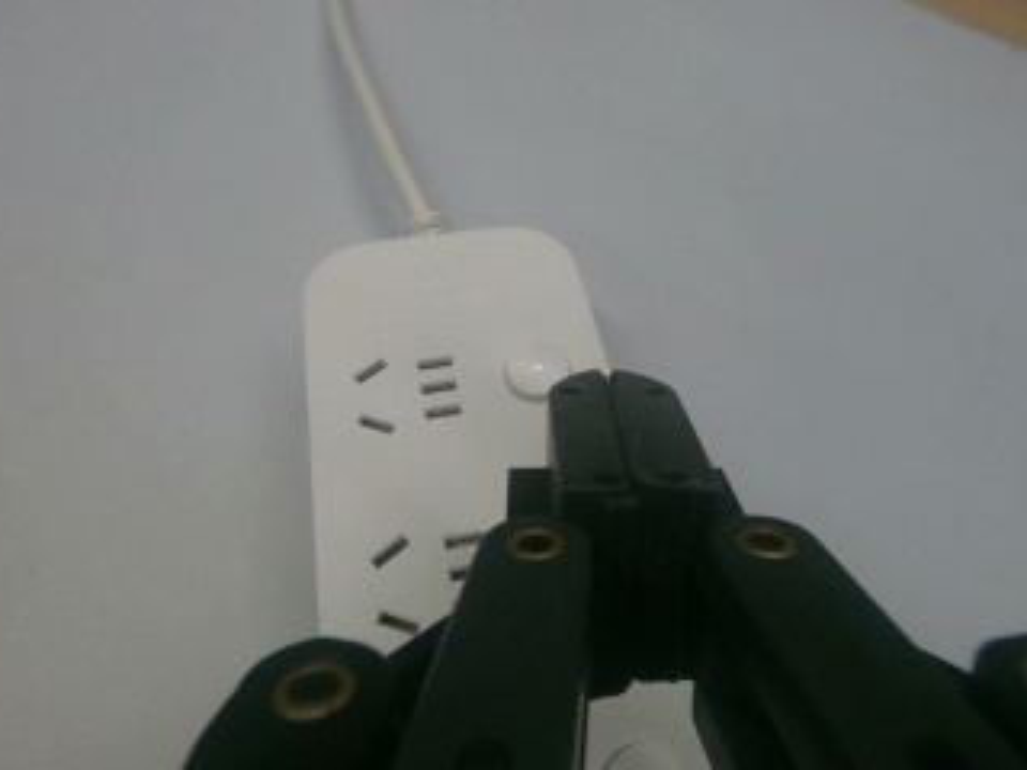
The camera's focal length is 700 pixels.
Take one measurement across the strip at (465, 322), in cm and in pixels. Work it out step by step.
Actual span ≈ 6.6 cm
Opposite edges: (307, 327), (596, 318)
Span in the image = sqrt((596 - 307)^2 + (327 - 318)^2) = 289 px
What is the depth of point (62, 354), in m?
0.185
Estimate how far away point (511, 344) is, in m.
0.158
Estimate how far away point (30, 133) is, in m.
0.227
